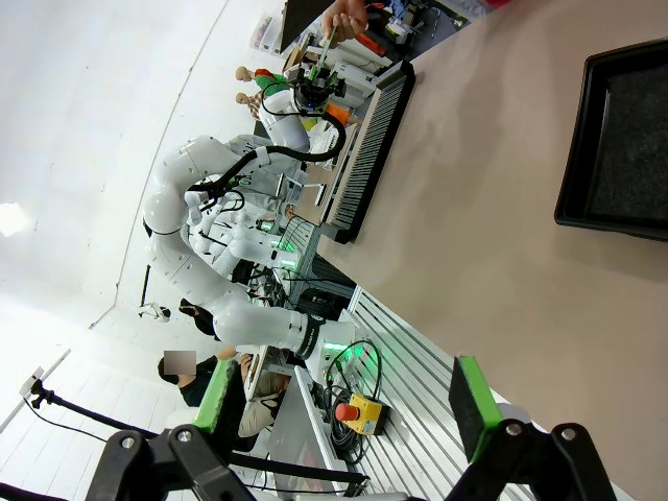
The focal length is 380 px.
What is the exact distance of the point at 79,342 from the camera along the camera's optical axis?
3.60 m

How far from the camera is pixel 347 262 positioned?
890 mm

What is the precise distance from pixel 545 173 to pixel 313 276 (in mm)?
1787

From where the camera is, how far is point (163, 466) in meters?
0.09

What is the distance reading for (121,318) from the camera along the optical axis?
15.333 feet

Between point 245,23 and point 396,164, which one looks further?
point 245,23

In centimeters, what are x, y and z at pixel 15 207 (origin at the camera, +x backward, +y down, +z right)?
(-258.6, -48.1, -301.3)

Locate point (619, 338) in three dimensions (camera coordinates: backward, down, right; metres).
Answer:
(-0.229, 0.063, 0.222)

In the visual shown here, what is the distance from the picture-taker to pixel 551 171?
1.170 ft

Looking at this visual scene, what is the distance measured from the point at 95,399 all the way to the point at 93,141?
3488 millimetres

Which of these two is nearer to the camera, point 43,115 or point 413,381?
point 413,381

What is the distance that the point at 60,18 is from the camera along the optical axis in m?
3.64

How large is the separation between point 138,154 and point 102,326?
7.778 ft

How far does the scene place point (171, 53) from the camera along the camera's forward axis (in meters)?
4.34

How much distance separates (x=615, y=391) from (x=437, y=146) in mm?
518

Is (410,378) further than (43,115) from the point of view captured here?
No

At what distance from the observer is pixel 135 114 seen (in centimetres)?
442.3
